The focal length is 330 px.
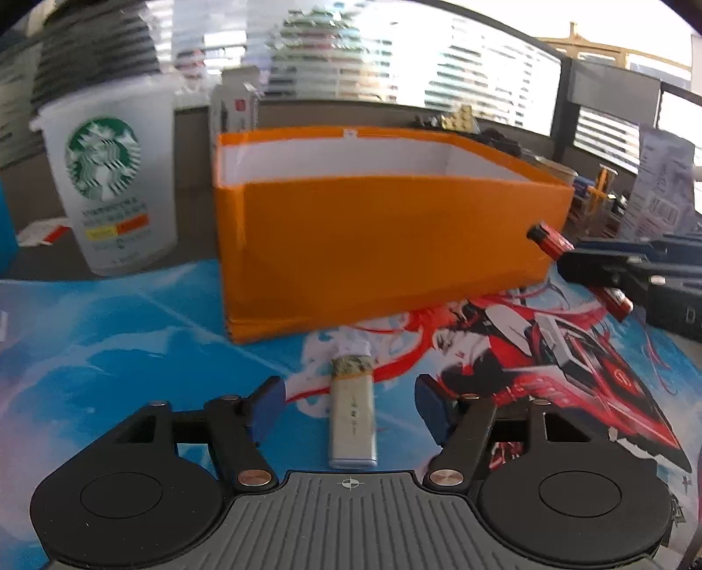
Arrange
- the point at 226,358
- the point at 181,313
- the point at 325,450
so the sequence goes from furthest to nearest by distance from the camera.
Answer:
the point at 181,313
the point at 226,358
the point at 325,450

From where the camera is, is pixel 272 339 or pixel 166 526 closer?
pixel 166 526

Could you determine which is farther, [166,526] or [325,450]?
[325,450]

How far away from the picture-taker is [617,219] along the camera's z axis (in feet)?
1.325

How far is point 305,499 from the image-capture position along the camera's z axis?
54 mm

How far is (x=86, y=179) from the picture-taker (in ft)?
0.614

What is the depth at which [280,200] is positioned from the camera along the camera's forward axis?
6.03 inches

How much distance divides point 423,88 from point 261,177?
0.355 metres

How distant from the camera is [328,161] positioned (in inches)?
13.08

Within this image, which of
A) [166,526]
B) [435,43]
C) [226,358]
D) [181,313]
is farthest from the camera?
[435,43]

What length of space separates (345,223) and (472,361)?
12.0 cm

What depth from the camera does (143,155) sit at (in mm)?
214

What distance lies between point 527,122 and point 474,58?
19.6 centimetres

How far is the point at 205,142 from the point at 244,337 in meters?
0.374

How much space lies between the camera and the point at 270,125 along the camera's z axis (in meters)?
0.435

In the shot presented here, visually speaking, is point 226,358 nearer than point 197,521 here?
No

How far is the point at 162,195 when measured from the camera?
0.257 m

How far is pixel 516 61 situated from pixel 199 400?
741 millimetres

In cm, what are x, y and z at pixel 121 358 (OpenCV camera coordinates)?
(-15.4, 3.7, 17.7)

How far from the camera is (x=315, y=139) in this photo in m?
0.312

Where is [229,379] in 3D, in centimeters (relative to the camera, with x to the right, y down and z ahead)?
(-7.2, 4.5, 17.8)

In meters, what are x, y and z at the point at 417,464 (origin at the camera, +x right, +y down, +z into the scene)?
(0.032, 0.079, 0.145)

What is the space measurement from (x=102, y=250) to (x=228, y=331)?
17.2 cm
